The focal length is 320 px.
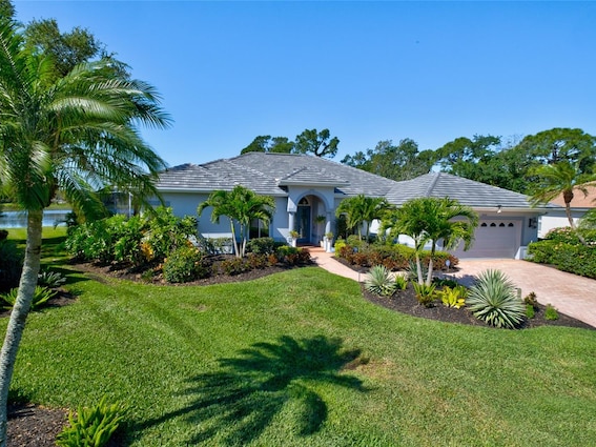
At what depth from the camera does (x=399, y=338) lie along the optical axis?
8105mm

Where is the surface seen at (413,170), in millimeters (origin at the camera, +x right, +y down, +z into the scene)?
(20829, -9527, 58570)

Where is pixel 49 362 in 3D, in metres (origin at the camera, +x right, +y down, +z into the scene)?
(-4.87, 2.72, 6.04)

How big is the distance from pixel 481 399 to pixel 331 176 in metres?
16.3

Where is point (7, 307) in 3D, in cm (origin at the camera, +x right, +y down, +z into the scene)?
(-789, 228, 831)

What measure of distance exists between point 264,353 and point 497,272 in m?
8.17

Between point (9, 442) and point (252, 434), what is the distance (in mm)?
3128

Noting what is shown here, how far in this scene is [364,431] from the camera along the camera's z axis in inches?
187

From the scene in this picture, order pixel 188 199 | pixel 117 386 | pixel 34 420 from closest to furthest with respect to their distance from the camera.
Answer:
pixel 34 420 → pixel 117 386 → pixel 188 199

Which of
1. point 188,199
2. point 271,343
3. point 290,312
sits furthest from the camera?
point 188,199

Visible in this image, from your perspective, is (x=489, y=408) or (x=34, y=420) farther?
(x=489, y=408)

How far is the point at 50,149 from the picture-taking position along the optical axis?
12.6 ft

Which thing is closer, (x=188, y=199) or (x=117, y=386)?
(x=117, y=386)

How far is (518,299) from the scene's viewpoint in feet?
33.2

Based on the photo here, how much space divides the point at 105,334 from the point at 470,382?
796 cm

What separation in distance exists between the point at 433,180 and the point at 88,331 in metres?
20.8

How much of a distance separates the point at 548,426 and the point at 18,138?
8.32 metres

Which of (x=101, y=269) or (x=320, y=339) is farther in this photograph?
(x=101, y=269)

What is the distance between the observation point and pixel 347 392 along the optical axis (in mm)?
5687

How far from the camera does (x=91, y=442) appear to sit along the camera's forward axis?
381cm

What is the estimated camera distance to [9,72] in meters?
3.83

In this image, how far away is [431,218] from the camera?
10.5 m

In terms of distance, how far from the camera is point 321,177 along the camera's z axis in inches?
786
